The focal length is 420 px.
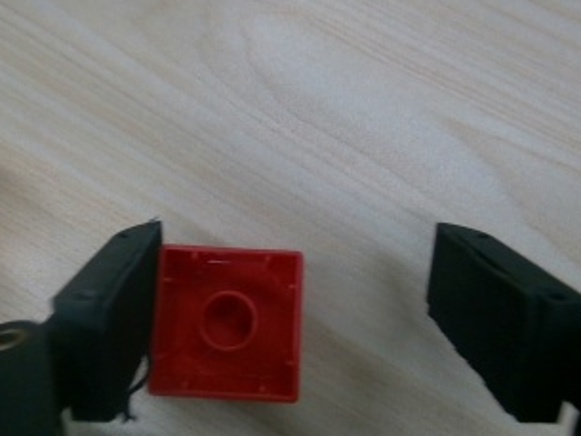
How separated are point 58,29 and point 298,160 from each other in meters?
0.086

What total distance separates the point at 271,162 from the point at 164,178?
0.102 ft

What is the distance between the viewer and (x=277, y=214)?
0.384ft

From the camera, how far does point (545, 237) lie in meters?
0.121

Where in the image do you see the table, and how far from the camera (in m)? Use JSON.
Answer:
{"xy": [393, 105], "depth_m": 0.126}

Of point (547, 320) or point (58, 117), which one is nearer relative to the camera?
point (547, 320)

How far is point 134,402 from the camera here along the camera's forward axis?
0.105 meters

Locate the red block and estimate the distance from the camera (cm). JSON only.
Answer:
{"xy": [225, 320], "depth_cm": 10.1}

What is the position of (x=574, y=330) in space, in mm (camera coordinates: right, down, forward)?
(42, 17, 64)

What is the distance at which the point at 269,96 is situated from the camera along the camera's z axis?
4.88 inches

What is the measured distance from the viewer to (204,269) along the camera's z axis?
0.093 meters

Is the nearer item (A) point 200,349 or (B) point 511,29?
(A) point 200,349

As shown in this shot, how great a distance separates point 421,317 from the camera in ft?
0.374

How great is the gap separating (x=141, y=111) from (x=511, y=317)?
0.106 metres

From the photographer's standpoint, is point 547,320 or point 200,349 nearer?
point 547,320

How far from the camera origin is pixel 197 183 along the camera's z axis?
11.7 cm

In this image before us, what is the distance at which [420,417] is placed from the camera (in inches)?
4.29

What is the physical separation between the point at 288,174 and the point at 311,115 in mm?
20

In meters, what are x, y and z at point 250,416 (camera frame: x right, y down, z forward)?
(-0.010, 0.051, 0.106)
